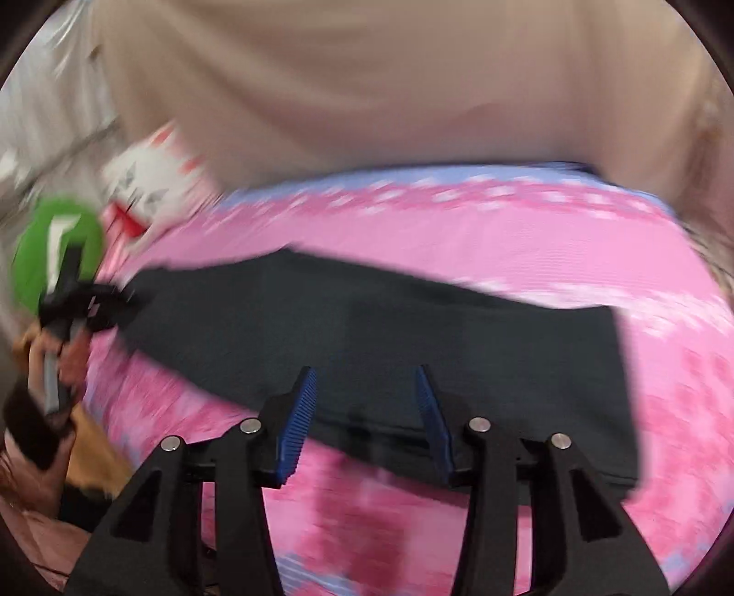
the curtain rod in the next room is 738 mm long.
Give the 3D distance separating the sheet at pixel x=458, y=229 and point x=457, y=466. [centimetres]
30.9 cm
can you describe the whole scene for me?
a dark garment or cloth lies across a pink and white patterned cover with some blue along the far edge, and a beige drape hangs behind it. on the left, a hand holds a dark device near a round green object and a white and red patterned cushion. two black gripper fingers with blue inner pads reach in from the bottom.
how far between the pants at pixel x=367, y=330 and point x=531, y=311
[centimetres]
13.7 cm
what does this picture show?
a dark piece of fabric, possibly pants, is spread out on a pink patterned cover, with black gripper fingers in the foreground.
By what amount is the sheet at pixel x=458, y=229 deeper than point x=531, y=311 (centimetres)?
12.3 cm
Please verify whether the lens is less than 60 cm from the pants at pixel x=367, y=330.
yes
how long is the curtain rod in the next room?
738 mm
